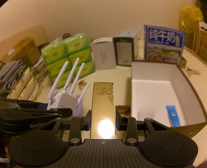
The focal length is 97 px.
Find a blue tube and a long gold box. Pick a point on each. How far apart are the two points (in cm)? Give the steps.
Blue tube: at (172, 113), depth ≈ 29.5 cm
Long gold box: at (103, 107), depth ≈ 12.8 cm
Gap in the image plane ≈ 27.7 cm
Depth gap = 29.5 - 12.8 = 16.7 cm
Distance = sqrt(gap in the image plane^2 + depth gap^2) = sqrt(27.7^2 + 16.7^2) = 32.3 cm
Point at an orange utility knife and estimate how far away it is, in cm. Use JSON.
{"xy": [122, 107], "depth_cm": 35.8}
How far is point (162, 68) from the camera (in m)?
0.41
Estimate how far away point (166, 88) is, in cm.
41.2
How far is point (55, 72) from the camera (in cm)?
48.4
